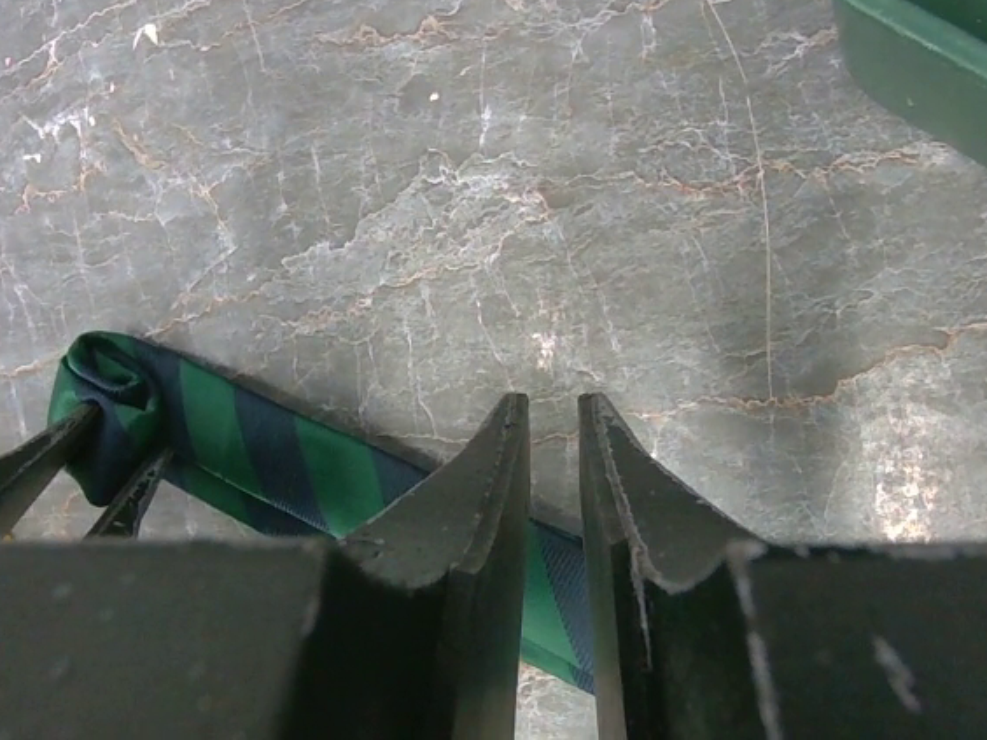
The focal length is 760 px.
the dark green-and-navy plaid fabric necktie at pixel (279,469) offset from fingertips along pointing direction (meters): 0.037
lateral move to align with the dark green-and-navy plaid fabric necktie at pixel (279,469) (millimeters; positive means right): -90
